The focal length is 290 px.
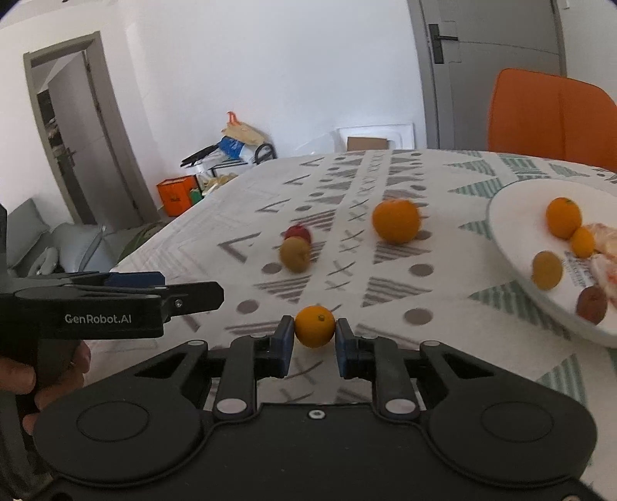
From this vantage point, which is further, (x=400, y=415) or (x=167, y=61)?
(x=167, y=61)

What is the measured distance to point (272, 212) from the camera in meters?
0.334

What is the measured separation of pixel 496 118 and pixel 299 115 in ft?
4.568

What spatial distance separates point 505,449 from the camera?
0.036 metres

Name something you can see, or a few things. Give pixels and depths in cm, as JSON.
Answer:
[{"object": "white plate", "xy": [516, 208], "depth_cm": 20.2}, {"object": "patterned tablecloth", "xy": [346, 184], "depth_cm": 36.2}, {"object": "brownish-green fruit", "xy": [294, 254], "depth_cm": 22.8}, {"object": "large orange", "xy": [396, 221], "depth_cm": 22.7}, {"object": "yellowish fruit", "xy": [547, 269], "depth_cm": 14.7}]

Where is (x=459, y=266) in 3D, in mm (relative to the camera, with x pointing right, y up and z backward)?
(109, -8, -201)

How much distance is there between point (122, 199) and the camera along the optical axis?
2.299 m

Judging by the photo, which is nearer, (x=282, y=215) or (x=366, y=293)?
(x=366, y=293)

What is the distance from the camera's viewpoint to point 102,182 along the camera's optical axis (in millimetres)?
2169

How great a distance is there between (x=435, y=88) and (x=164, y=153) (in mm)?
2222

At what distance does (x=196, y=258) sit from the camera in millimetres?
286

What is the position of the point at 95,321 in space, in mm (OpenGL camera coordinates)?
(-91, -27, -90)

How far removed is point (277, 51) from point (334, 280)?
1.764 metres

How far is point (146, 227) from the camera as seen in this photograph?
2.439 meters

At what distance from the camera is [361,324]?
180 mm

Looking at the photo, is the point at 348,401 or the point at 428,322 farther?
the point at 428,322

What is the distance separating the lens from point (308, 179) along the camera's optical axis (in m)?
0.404

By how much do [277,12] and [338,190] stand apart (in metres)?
1.663
